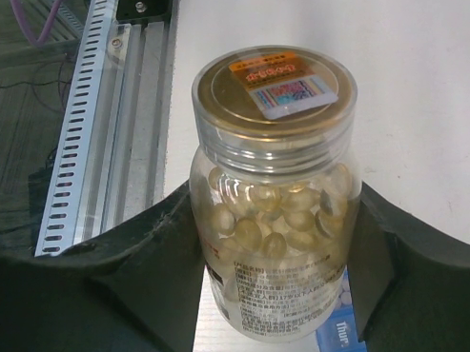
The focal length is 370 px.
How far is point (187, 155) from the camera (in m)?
0.38
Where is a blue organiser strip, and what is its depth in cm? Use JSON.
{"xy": [337, 334], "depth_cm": 27.8}
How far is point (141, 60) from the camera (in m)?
0.45
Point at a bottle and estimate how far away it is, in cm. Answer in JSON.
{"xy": [275, 184], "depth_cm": 8.7}
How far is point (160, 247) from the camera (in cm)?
8.2
